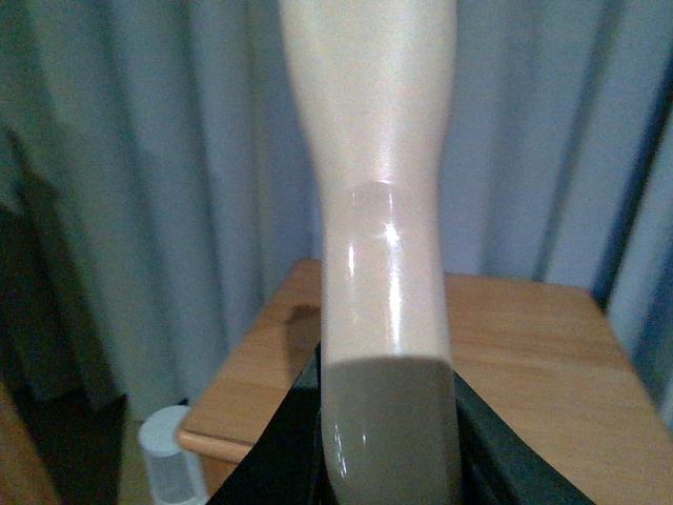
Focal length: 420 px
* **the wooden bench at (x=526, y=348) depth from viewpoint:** 51.7 cm.
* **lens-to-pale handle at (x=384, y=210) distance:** 7.8 cm.
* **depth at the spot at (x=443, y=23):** 9.4 cm.
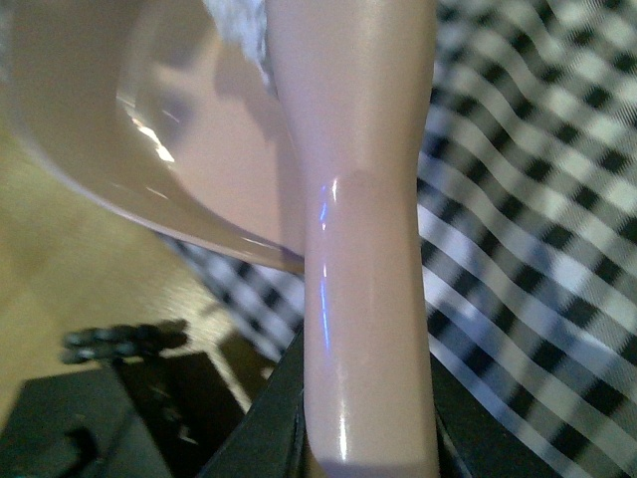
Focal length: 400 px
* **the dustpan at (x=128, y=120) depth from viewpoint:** 19.2 cm.
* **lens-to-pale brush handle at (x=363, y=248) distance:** 7.3 cm.
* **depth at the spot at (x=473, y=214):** 15.7 cm.
